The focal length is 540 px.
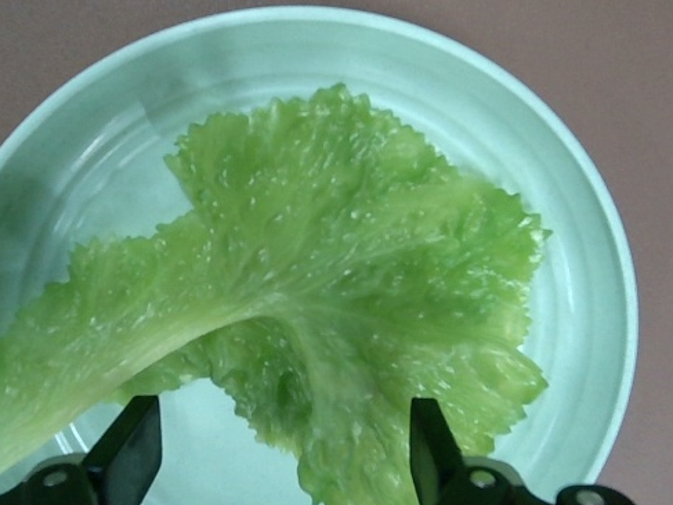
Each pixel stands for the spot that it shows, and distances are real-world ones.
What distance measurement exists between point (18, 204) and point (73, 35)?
0.165ft

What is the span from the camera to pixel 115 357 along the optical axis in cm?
14.1

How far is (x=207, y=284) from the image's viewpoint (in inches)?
5.71

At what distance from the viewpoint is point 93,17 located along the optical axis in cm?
14.6

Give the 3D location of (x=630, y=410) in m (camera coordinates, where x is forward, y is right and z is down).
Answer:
(0.204, 0.110, 0.059)

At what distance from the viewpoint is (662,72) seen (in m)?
0.17

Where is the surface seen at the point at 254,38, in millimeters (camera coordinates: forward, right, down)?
(130, -20, -53)

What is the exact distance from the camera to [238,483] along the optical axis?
0.18 metres

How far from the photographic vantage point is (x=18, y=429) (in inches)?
5.54

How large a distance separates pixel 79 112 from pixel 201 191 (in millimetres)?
36

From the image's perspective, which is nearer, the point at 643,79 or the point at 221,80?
the point at 221,80

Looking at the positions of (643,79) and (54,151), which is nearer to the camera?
(54,151)

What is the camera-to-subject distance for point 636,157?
0.18m

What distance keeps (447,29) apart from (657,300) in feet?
0.40

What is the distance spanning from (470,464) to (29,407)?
11.3 cm

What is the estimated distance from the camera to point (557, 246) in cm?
16.5

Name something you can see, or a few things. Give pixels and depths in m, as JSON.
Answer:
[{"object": "crinkled green lettuce", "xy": [326, 285], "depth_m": 0.150}, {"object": "mint plate", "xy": [592, 270], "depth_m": 0.163}]
